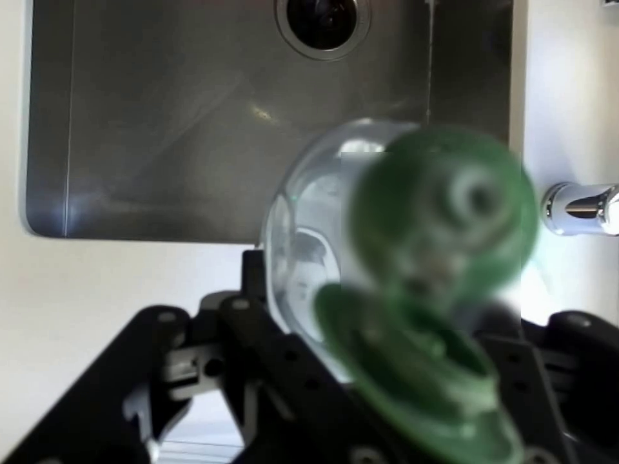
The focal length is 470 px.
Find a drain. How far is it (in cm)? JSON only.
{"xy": [324, 24], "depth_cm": 57.6}
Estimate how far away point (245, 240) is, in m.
0.555
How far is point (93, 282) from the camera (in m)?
0.360
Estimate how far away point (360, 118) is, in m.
0.577
